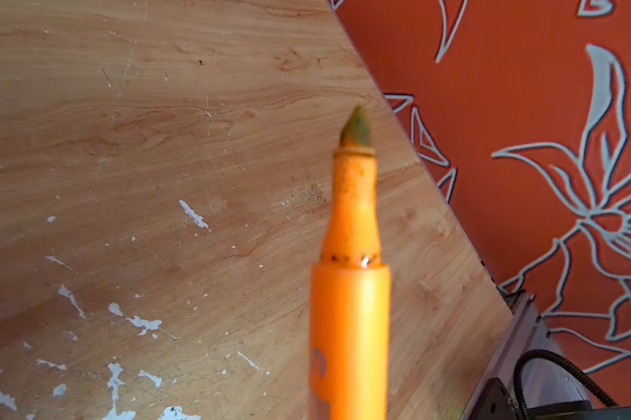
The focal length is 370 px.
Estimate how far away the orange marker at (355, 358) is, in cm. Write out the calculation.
Real span ≈ 1.5 cm
Edges: (309, 357), (387, 359)
Apparent span = √((387 - 309)² + (359 - 357)²) = 78 px
Distance from the camera = focal length · real span / apparent span = 370 · 1.5 / 78 = 7.1 cm
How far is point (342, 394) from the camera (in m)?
0.070
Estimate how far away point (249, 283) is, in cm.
30.8
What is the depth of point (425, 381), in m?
0.392
